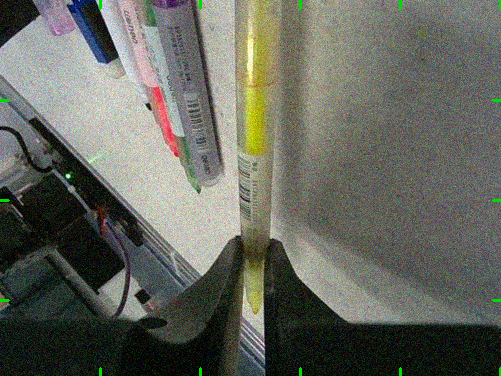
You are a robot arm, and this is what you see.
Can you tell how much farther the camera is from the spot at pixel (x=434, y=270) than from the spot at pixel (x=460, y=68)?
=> 40 millimetres
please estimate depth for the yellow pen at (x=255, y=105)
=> 103 millimetres
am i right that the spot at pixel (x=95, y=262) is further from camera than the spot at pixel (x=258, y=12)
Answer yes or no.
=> yes
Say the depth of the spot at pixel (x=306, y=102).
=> 108 millimetres
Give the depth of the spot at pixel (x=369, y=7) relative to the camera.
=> 77 millimetres
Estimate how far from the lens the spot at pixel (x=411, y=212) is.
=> 103 millimetres
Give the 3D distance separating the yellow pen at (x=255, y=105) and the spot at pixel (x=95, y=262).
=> 835 millimetres
